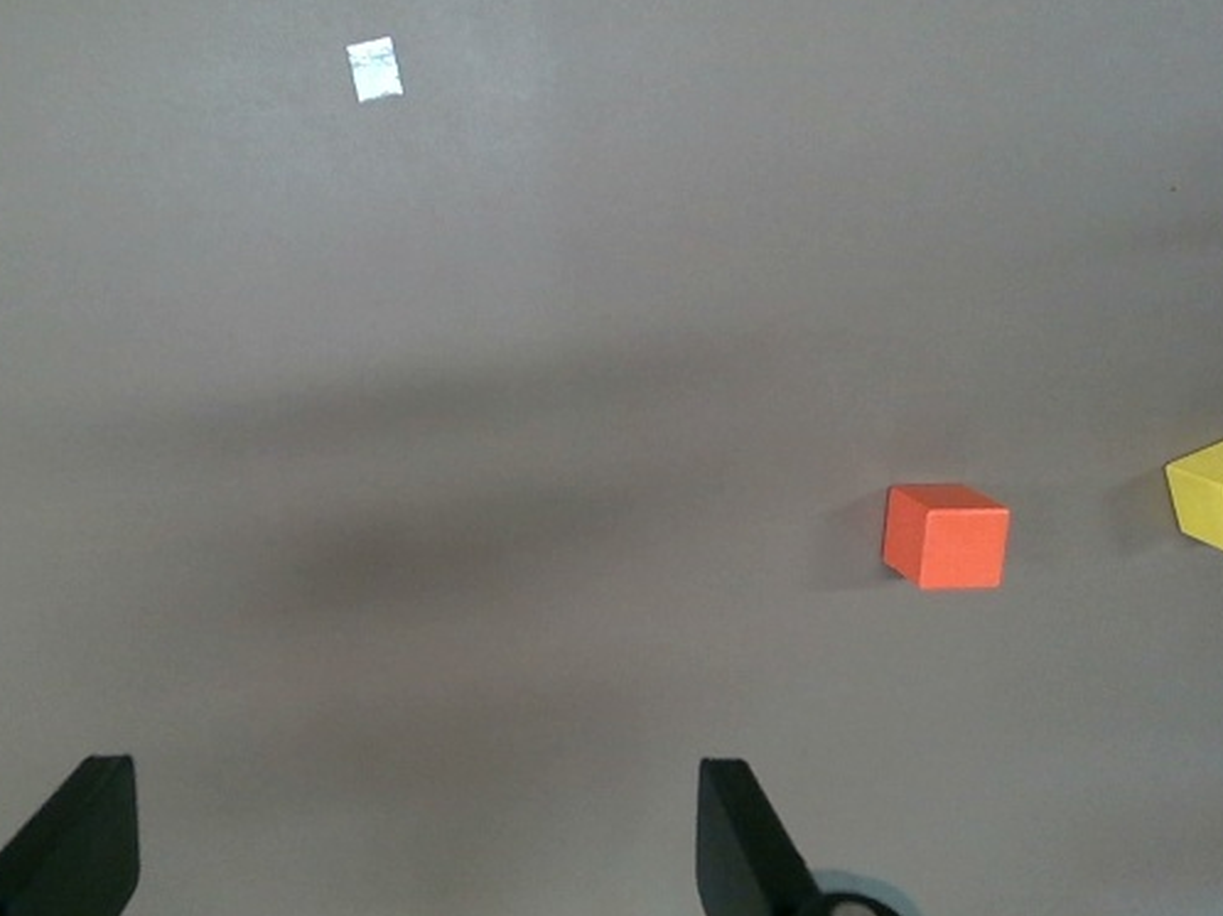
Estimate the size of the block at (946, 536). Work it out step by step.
True size ≈ 6.3 cm
Opposite edges: (946, 485), (946, 588)
Size in the image = 588 − 485 = 103 px
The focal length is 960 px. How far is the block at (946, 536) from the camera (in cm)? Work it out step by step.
Depth = focal length × true size / size in the image = 960 × 6.3 / 103 = 58.7 cm
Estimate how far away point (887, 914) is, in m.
0.104
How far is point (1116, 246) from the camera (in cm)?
56.3
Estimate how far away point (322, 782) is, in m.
0.602
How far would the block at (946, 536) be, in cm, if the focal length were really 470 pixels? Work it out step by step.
Depth = focal length × true size / size in the image = 470 × 6.3 / 103 = 28.7 cm
